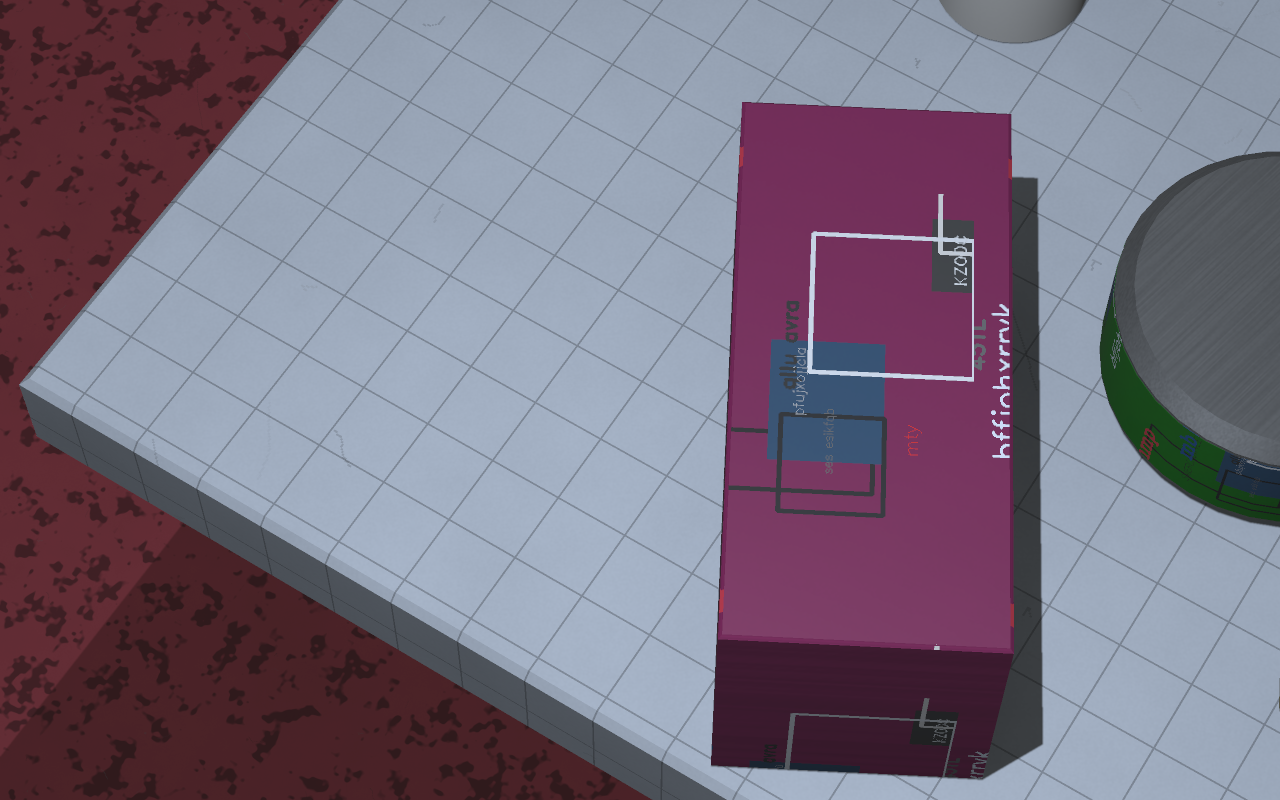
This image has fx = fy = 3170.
depth from camera for the spot at (510,65)
Use cm. Digits only.
79.9
If I'm looking through this camera, how far away is the spot at (1253,60), in cm? Digits only.
80.0
From this vantage point, how far off is the spot at (18,489), in cm? Digits only.
176.8
What's the depth of the box at (867,443) in this frame, in cm? Digits only.
66.9
